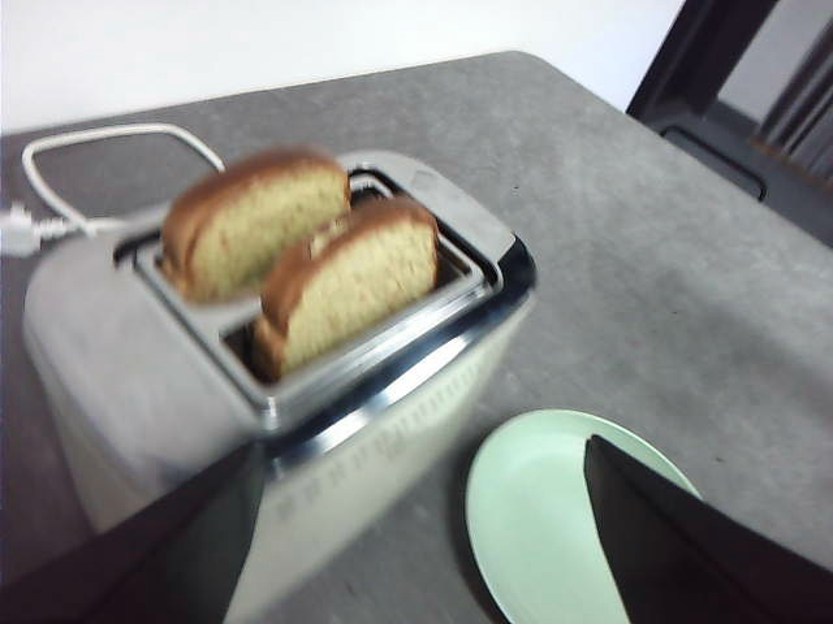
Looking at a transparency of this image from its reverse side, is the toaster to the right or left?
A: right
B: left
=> A
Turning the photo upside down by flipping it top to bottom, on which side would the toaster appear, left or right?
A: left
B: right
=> A
